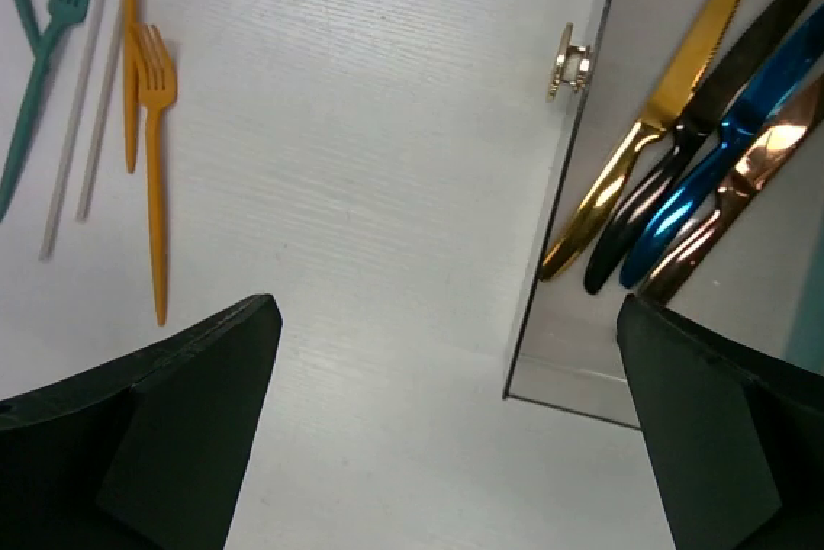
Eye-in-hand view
In a left-right flipped copy of this image, is the gripper to the left or right of the gold knife at 697,50?
Options: right | left
Answer: right
In a 1x2 grid whose cells are indexed by increasing x, which cell contains the dark knife at 702,113, column 1 or column 0?
Options: column 0 | column 1
Answer: column 1
